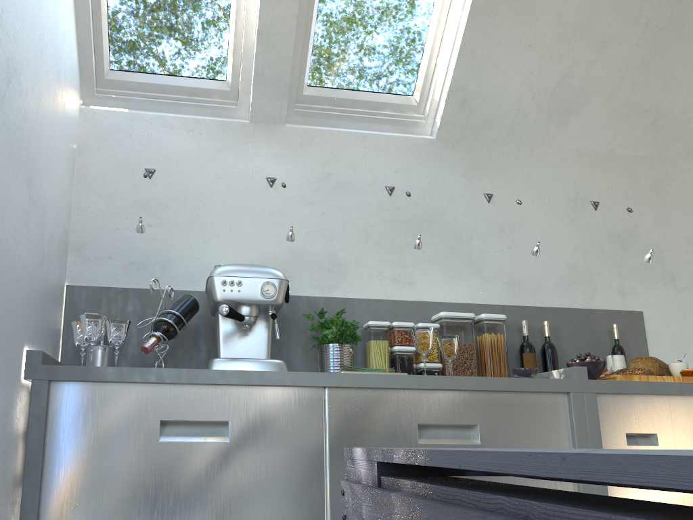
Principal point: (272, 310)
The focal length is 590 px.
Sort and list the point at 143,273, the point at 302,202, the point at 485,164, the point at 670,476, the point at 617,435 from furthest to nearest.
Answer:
the point at 485,164, the point at 302,202, the point at 143,273, the point at 617,435, the point at 670,476

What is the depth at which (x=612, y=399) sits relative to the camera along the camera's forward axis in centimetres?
232

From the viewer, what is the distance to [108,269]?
269cm

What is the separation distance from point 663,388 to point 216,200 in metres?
2.05

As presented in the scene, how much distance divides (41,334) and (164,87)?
4.73 feet

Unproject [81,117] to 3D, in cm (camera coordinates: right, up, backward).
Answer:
(-91, 92, -283)

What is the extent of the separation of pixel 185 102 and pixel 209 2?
47cm

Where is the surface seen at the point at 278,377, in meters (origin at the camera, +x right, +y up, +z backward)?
(0.02, -0.24, -2.12)

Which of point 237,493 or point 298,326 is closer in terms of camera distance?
point 237,493

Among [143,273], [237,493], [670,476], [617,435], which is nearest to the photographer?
[670,476]

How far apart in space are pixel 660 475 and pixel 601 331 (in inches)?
122

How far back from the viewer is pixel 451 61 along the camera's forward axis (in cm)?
292

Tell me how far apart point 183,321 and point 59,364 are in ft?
1.65

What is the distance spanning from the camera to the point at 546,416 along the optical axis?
2263mm

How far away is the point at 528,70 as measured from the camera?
9.64 feet

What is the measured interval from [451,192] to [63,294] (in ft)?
6.46

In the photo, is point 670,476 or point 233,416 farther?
point 233,416

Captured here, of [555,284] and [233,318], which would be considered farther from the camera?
[555,284]

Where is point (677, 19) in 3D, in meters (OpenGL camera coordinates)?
(1.97, 1.41, -2.87)

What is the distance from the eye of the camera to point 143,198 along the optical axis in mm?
2784

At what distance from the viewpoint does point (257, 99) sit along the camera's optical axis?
2.89 metres

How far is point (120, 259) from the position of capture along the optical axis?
8.87 ft

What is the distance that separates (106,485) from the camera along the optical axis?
197 centimetres
